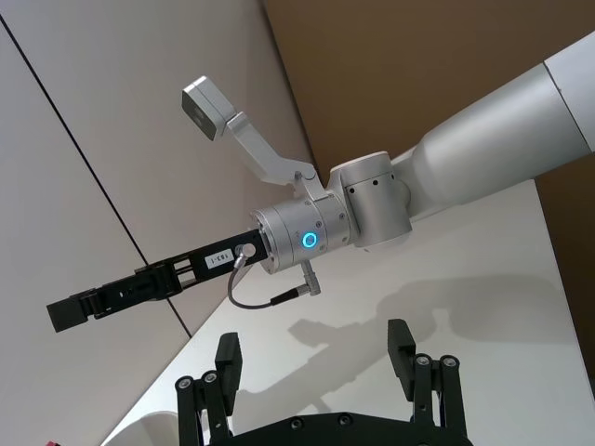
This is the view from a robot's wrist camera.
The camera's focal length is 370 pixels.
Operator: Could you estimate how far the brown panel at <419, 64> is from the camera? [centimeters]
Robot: About 74 cm
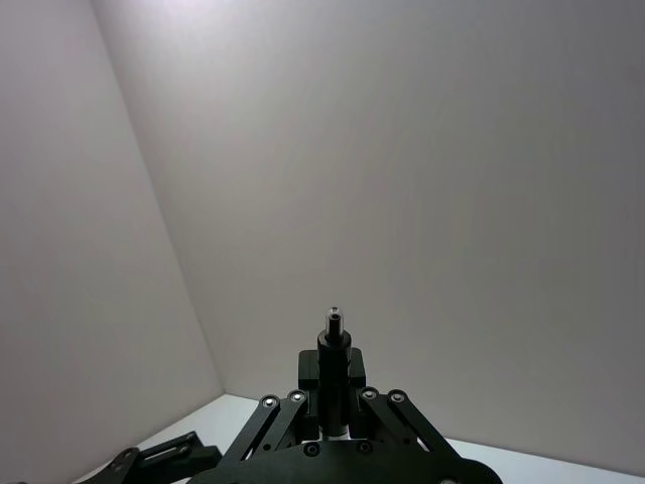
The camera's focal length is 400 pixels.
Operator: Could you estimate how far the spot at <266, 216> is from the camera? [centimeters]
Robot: About 68 cm
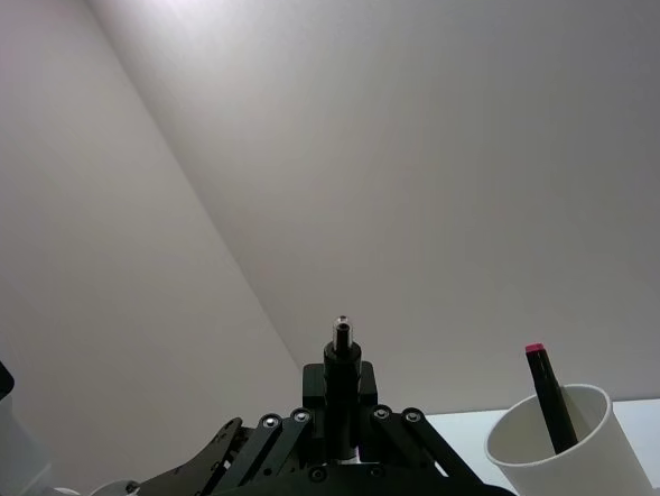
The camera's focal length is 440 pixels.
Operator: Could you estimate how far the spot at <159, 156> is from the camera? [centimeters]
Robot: About 94 cm
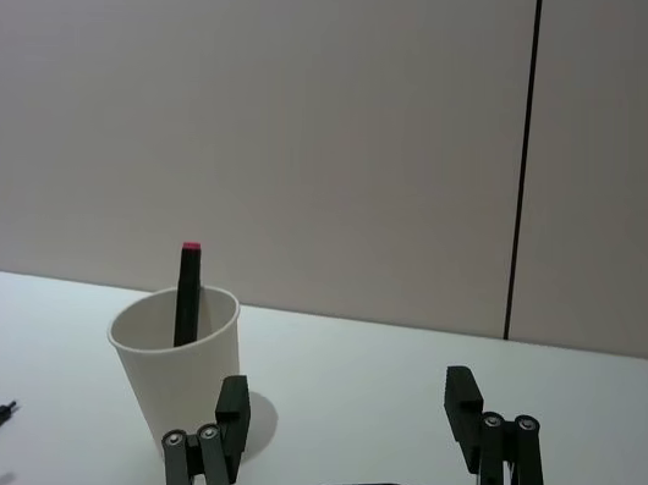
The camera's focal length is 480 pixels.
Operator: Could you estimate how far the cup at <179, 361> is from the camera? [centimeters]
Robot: About 30 cm
